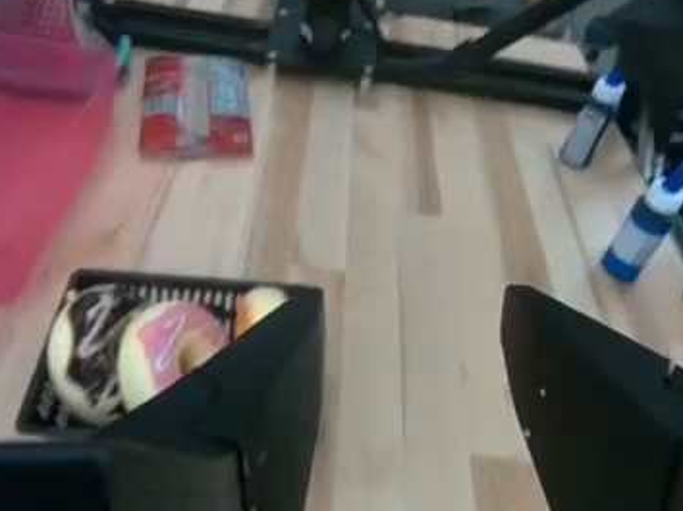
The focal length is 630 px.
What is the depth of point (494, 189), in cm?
62.7
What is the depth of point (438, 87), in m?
0.749
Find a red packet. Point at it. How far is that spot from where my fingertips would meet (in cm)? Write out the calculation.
Where the fingertips would meet: at (423, 312), depth ≈ 11.0 cm
Red packet: at (195, 93), depth ≈ 63.9 cm
Ahead = object depth − fingertip depth = 63.9 − 11.0 = 52.9 cm
Right of the fingertips ≈ -18.3 cm
Down from the fingertips ≈ -13.2 cm
Straight-line distance = √(ahead² + right² + down²) = √(52.9² + (-18.3)² + (-13.2)²) = 57.5 cm
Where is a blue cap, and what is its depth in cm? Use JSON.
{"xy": [676, 180], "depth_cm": 50.1}
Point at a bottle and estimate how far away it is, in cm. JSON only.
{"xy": [651, 218], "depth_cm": 51.2}
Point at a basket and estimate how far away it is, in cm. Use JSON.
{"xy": [45, 419], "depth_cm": 33.0}
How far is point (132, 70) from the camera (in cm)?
67.5
